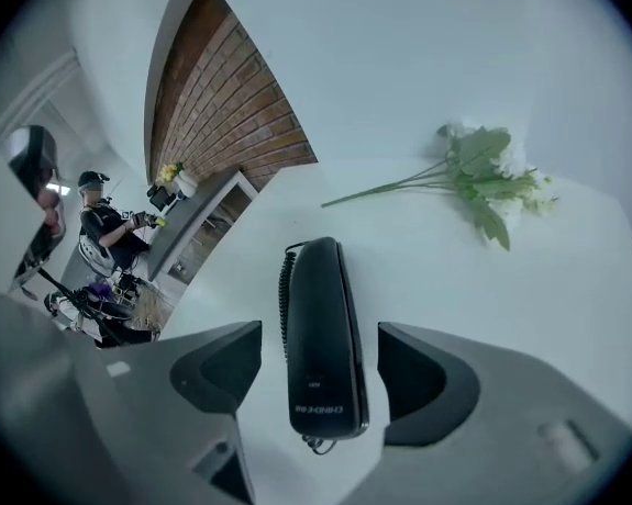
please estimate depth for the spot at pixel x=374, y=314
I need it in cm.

18.0

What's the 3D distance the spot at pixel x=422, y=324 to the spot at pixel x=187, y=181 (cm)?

145.2

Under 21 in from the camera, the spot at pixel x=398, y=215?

Yes

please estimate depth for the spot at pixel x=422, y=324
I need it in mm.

152

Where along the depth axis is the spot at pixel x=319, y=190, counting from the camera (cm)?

35.3

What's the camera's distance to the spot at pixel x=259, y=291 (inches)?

10.2

